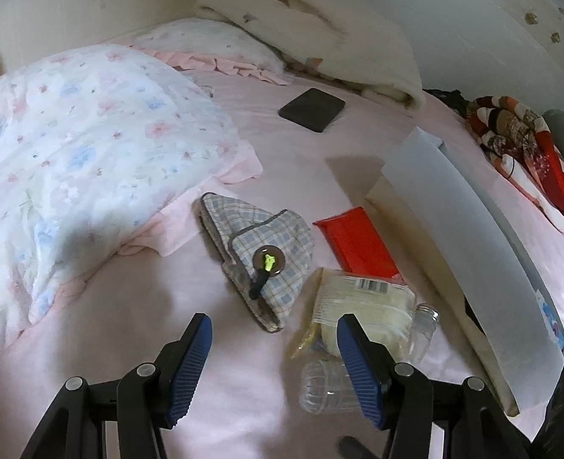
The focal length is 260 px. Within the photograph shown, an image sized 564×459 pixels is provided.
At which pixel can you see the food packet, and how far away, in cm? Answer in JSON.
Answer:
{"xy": [362, 301], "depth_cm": 18.1}

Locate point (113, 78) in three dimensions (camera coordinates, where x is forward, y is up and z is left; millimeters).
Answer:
(231, 192, 203)

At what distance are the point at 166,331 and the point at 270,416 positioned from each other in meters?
0.10

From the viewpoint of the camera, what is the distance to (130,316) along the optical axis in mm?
173

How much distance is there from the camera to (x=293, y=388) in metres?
0.17

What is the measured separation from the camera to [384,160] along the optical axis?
1.296 ft

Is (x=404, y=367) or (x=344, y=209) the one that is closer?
(x=404, y=367)

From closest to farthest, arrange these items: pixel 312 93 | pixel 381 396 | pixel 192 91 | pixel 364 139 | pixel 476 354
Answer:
pixel 381 396
pixel 476 354
pixel 192 91
pixel 364 139
pixel 312 93

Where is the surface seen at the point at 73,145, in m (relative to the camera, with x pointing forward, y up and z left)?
(0.181, 0.086, 0.197)

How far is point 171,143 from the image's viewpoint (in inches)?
9.22

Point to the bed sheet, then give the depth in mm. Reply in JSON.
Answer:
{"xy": [270, 444], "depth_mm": 140}

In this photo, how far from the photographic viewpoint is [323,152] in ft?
1.19

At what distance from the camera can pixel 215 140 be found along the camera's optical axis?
28.0 cm

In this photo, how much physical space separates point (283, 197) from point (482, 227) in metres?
0.21

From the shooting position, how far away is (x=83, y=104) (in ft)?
0.68

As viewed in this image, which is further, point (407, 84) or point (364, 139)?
point (407, 84)

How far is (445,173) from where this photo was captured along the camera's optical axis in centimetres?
19.5

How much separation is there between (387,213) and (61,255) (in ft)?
1.03

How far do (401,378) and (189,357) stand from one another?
72mm
